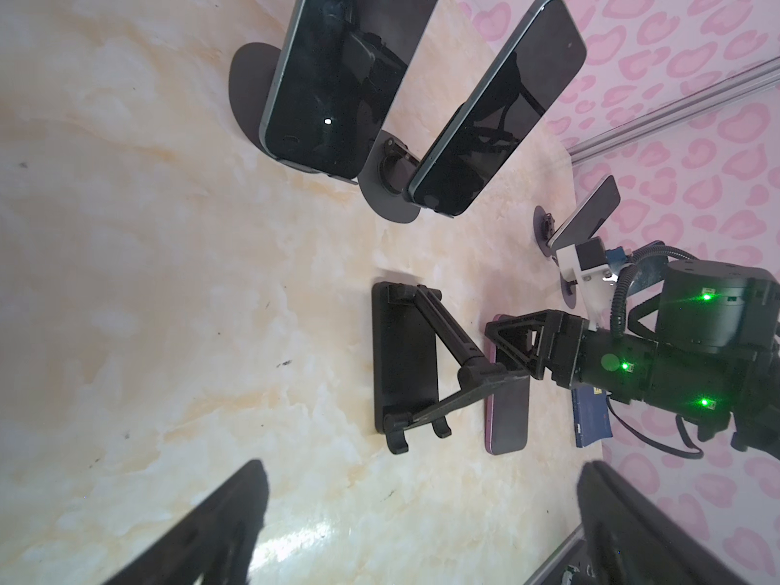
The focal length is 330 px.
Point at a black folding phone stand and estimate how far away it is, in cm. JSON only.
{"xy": [413, 318], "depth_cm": 29.3}
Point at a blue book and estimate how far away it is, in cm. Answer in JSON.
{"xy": [589, 399], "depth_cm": 60.2}
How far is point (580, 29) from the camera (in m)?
0.54
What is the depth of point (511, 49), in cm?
19.9
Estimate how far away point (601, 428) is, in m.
0.62
